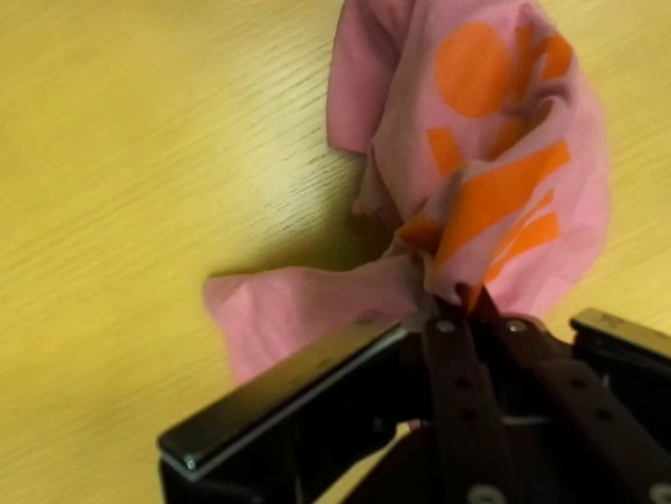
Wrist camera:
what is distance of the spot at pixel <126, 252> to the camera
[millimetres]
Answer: 313
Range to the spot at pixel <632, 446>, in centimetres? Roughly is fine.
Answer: 8
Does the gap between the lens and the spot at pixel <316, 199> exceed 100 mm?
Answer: yes
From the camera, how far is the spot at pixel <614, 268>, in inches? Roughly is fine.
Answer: 12
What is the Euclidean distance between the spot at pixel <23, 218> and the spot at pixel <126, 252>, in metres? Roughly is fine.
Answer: 0.06
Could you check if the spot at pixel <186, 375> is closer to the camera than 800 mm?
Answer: yes
